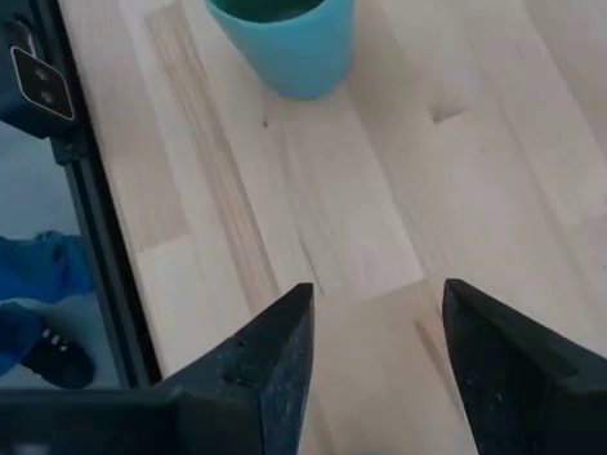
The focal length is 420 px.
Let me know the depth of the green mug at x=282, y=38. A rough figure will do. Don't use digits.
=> two hundred twenty-three millimetres
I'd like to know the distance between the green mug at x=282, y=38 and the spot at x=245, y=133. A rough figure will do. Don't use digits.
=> ninety-eight millimetres
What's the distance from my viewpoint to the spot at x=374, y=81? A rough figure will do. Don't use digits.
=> two hundred ninety-nine millimetres
